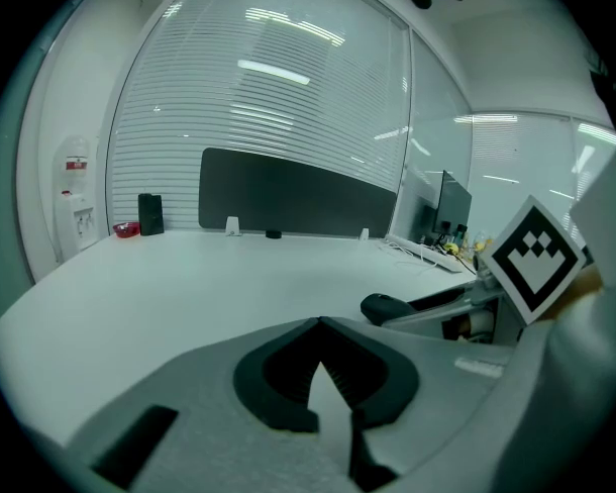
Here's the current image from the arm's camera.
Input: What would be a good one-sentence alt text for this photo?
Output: A fisheye view from a gripper shows a white desk with a dark divider panel in an office with glass walls and blinds.
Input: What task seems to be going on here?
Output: Using a gripper at a desk
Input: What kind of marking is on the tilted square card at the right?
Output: A black and white blocky marker pattern
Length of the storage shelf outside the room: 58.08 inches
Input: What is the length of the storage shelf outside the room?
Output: 58.08 inches
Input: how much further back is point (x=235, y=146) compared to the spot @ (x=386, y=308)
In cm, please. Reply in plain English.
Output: I'd say 22.0 cm.
